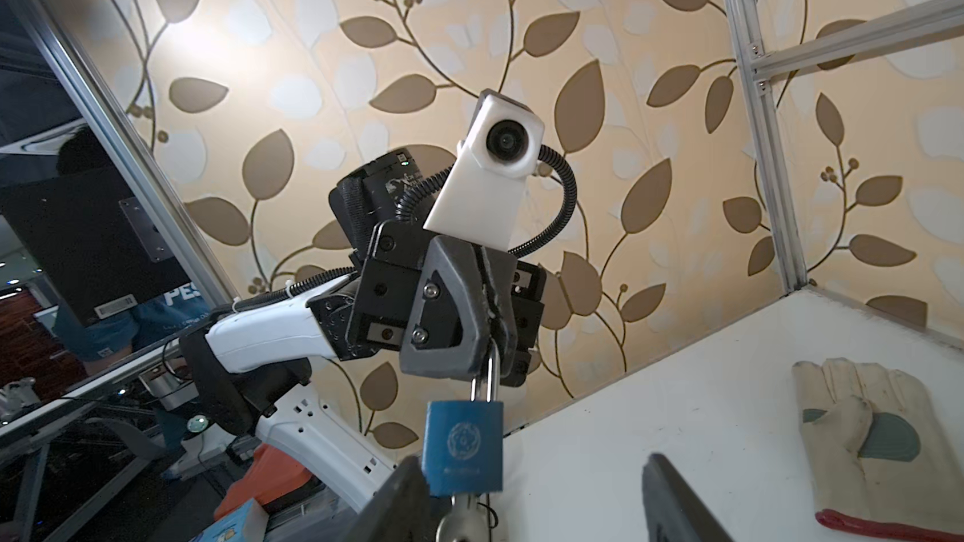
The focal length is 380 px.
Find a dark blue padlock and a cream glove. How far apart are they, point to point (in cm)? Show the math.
Dark blue padlock: pixel (462, 438), depth ≈ 11.7 cm
Cream glove: pixel (892, 488), depth ≈ 40.8 cm
Gap in the image plane ≈ 44.0 cm
Depth gap = 40.8 - 11.7 = 29.1 cm
Distance = √(gap in the image plane² + depth gap²) = √(44.0² + 29.1²) = 52.8 cm
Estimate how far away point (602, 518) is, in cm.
51.7
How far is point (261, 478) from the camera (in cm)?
82.7
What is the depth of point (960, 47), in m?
0.439
